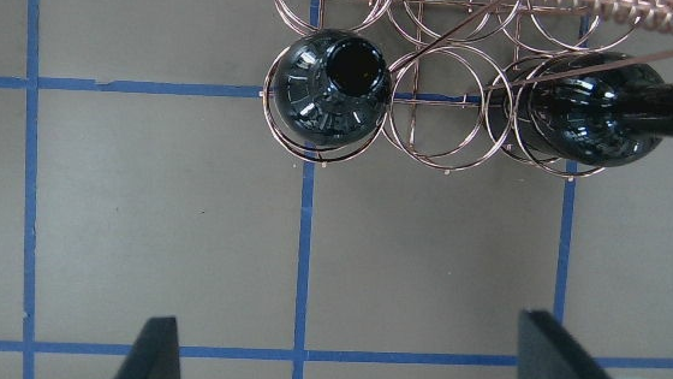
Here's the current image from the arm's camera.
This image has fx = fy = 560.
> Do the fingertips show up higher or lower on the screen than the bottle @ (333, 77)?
Lower
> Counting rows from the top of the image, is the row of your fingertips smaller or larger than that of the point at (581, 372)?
Smaller
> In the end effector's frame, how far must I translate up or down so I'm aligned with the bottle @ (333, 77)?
Up 7.0 cm
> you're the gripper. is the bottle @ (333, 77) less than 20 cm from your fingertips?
Yes
